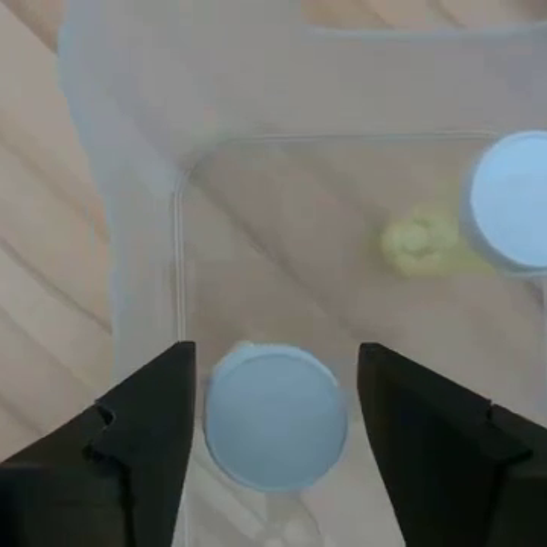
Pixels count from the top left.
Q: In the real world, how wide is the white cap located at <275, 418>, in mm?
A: about 26 mm
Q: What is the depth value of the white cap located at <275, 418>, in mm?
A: about 89 mm
